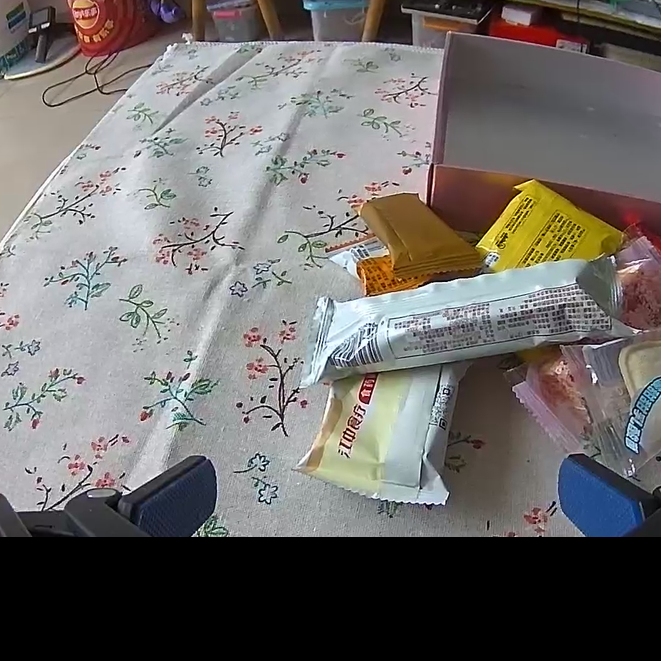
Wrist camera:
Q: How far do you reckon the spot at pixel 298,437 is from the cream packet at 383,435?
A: It comes to 4.2 centimeters.
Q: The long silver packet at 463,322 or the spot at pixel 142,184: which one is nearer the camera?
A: The long silver packet at 463,322, I think.
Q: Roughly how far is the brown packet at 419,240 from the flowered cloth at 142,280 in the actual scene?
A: Around 15.5 centimeters, point to point.
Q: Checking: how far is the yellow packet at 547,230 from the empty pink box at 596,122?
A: The distance is about 21.3 centimeters.
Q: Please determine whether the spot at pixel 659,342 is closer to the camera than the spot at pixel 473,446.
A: yep
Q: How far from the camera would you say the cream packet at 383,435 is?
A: About 20.0 centimeters from the camera.
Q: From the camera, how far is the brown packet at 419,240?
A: It's 24.6 centimeters away.
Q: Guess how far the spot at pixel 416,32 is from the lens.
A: 113.0 centimeters or so.
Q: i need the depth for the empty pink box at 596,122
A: 38.1 centimeters, roughly.
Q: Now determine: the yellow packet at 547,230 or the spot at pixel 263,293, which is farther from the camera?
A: The spot at pixel 263,293 is more distant.
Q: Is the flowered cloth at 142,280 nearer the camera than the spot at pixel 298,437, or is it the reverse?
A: It looks like the spot at pixel 298,437 is nearer.
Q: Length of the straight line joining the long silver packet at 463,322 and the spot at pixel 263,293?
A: It's about 11.6 centimeters.
